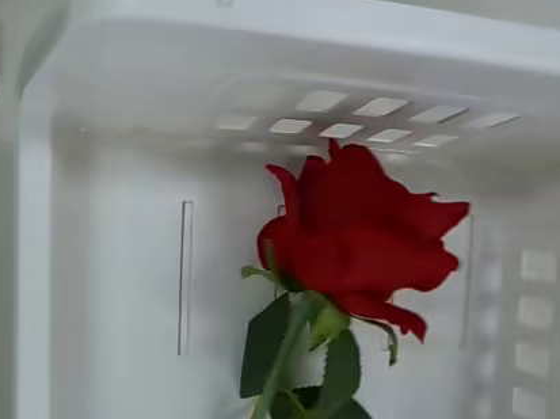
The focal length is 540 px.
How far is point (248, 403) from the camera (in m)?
0.265
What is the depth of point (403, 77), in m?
0.179
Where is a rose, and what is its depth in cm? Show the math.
Pixel: (347, 229)
Endpoints: (284, 195), (448, 274)
Size in the image = sqrt((448 - 284)^2 + (274 - 195)^2) = 182 px
Physical size: about 7.5 cm
Distance from the camera = focal length * physical size / size in the image = 540 * 7.5 / 182 = 22.3 cm
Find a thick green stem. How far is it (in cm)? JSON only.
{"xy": [300, 315], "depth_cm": 24.5}
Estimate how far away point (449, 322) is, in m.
0.290
